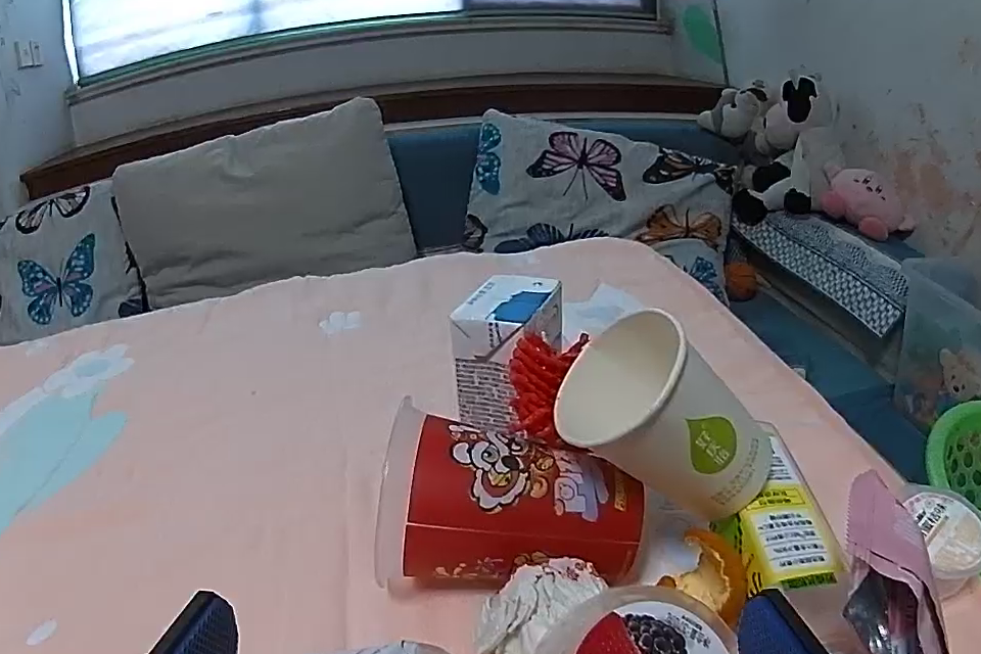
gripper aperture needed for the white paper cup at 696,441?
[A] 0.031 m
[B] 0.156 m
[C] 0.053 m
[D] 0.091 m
C
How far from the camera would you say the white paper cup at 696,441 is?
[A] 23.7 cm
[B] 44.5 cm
A
